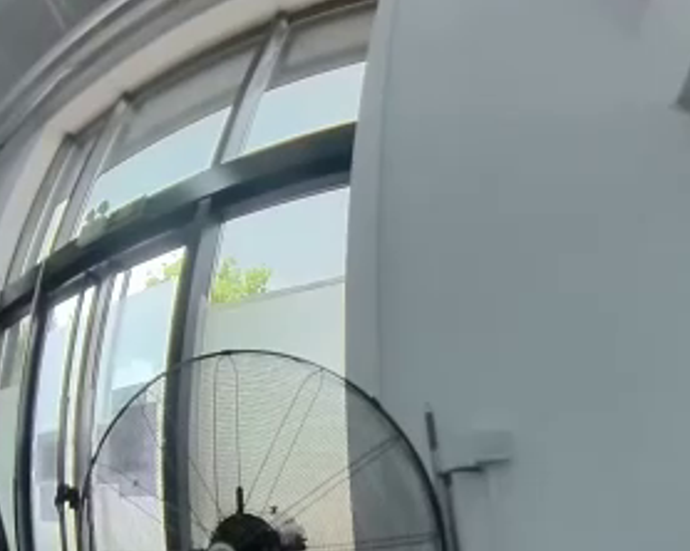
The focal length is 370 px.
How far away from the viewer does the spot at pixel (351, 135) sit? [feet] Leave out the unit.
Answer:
6.0
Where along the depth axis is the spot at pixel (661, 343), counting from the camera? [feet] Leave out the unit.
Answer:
2.3
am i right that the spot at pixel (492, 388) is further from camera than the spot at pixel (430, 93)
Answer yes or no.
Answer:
no
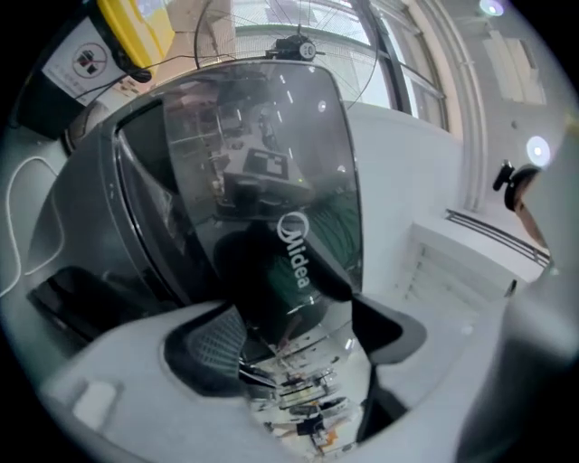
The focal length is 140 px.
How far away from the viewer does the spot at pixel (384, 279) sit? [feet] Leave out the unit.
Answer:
5.3
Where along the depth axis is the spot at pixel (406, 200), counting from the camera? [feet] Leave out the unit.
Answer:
3.8
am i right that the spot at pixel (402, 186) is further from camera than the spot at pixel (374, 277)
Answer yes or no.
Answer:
no
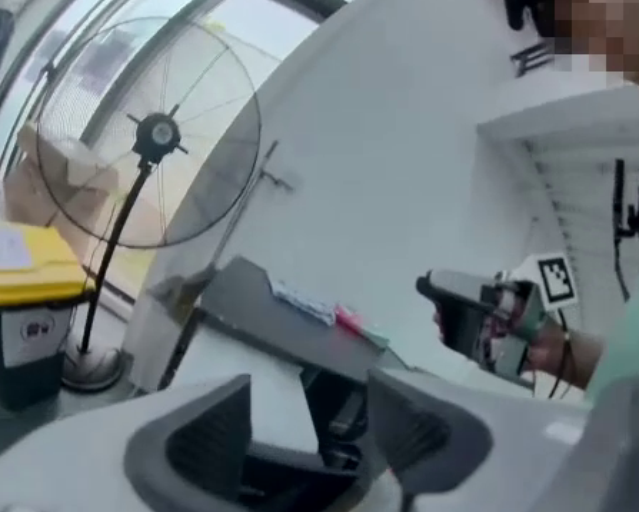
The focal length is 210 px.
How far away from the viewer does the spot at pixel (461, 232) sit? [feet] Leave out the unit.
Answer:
4.4
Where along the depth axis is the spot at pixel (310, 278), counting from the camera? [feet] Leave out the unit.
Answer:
3.6
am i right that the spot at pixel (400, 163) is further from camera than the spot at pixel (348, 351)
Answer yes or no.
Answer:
yes
